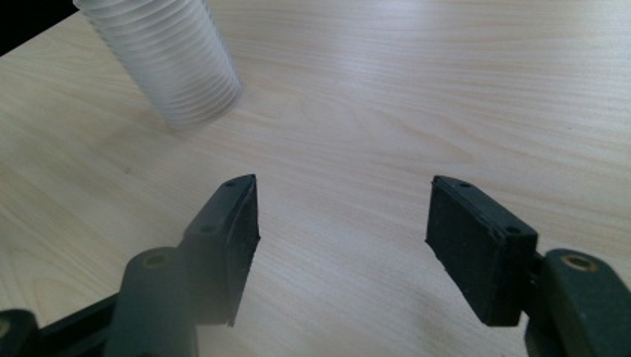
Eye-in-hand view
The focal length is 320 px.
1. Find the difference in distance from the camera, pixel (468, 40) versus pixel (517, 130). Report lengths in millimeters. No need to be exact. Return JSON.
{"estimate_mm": 59}
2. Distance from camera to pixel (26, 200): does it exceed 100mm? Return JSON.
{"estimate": true}
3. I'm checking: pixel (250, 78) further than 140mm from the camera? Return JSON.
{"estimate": true}
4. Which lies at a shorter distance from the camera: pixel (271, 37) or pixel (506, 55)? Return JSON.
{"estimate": "pixel (506, 55)"}
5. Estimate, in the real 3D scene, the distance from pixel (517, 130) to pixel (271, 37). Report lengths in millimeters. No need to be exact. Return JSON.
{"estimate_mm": 224}
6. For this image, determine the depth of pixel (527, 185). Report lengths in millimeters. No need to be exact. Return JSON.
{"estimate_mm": 153}
